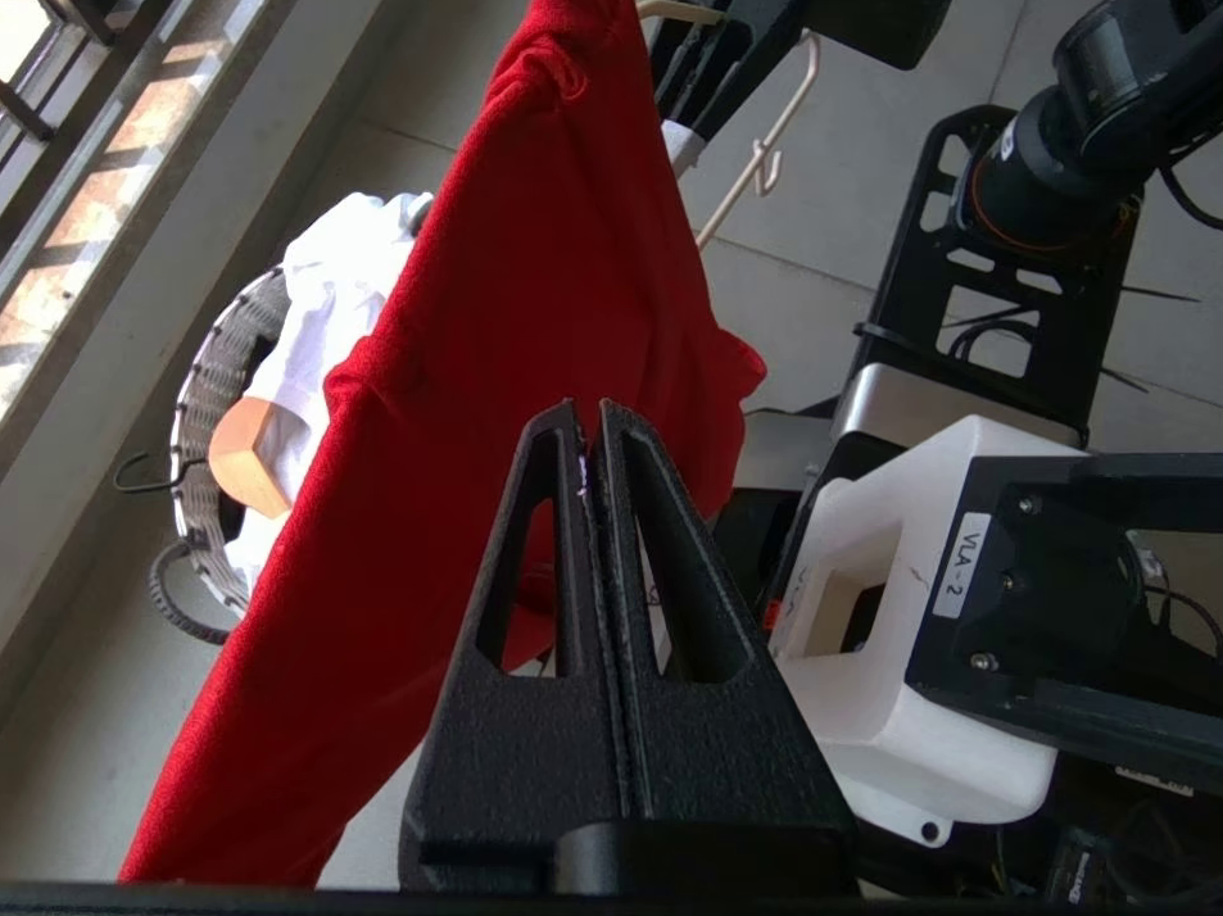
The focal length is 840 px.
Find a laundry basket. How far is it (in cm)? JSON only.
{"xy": [245, 330], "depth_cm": 82.6}
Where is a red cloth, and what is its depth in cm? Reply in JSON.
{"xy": [547, 308], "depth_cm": 19.8}
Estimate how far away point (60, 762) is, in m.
1.051
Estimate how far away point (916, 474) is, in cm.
37.8
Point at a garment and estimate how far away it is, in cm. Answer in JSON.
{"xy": [348, 253], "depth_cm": 77.5}
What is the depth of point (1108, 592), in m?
0.288
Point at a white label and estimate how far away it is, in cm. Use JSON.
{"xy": [975, 522], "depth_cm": 30.9}
